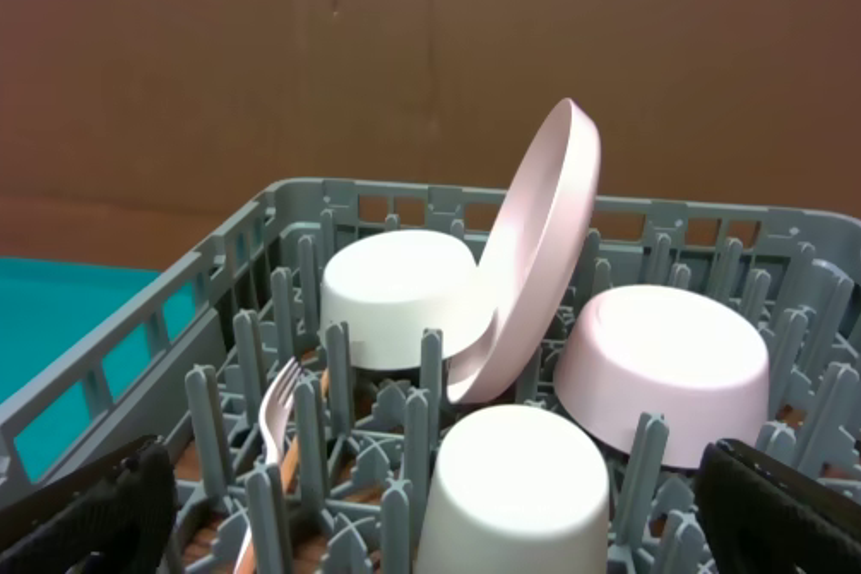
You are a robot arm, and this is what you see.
the pink plate seen at (557, 232) L-R distance from jaws: Right: 5.0 cm
TCP to the pink plate seen at (557, 232) along tool axis: 14.7 cm
the white fork seen at (276, 405) lateral position vs fingertips: Left: 8.7 cm
forward end effector travel left to the white fork seen at (276, 405): 16.7 cm
